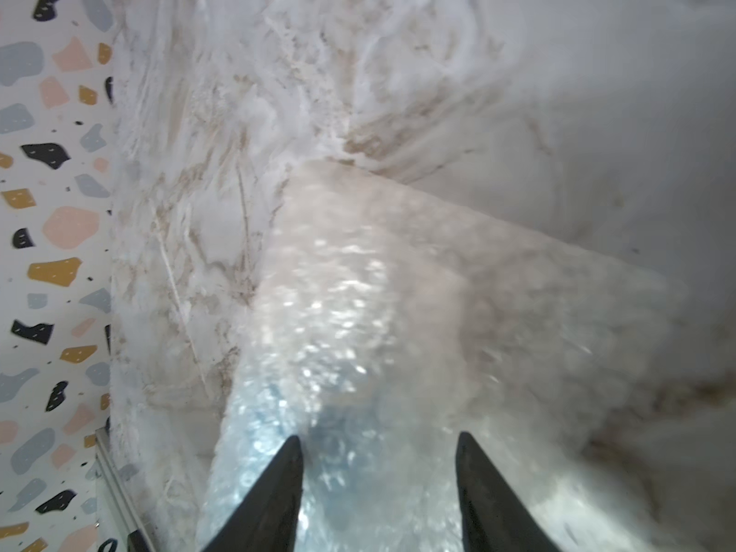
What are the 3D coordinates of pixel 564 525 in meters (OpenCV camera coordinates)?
(0.064, 0.075, 0.097)

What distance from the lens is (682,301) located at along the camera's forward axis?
78 millimetres

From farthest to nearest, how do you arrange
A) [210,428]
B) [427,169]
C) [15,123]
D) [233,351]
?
[15,123], [210,428], [233,351], [427,169]

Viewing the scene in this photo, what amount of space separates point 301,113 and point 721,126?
0.169 metres

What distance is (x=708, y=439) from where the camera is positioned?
76 mm

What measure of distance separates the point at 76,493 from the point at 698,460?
78.4 centimetres

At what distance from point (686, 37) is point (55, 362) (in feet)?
2.321

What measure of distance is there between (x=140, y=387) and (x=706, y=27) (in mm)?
503

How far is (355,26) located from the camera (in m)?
0.148

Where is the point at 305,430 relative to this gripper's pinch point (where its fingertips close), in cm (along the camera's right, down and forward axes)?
(-2.8, 0.4, 2.3)

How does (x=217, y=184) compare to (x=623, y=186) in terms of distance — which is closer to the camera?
(x=623, y=186)

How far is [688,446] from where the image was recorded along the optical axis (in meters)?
0.078

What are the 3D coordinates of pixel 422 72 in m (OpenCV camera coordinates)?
(0.022, -0.078, 0.126)

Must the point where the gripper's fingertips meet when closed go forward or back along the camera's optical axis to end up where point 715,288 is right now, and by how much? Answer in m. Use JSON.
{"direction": "back", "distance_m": 0.021}

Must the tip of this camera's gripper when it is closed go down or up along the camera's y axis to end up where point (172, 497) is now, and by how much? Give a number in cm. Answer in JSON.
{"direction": "down", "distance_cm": 15.8}

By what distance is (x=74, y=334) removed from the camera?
0.493 m

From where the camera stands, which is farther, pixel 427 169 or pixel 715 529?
pixel 427 169

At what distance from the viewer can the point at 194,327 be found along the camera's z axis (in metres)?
0.274

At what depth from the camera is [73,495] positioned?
0.529m

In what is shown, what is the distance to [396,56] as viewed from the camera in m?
0.133

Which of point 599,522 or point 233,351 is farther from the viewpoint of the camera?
point 233,351

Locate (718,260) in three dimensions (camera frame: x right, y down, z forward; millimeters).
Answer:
(88, -4, 74)

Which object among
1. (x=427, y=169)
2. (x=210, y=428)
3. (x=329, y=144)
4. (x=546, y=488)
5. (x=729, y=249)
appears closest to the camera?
(x=729, y=249)

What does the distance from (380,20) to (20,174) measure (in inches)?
21.31

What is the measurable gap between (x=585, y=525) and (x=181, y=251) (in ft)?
1.046

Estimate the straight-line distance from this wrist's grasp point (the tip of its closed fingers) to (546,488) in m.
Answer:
0.056

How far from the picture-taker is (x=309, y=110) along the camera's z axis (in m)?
0.171
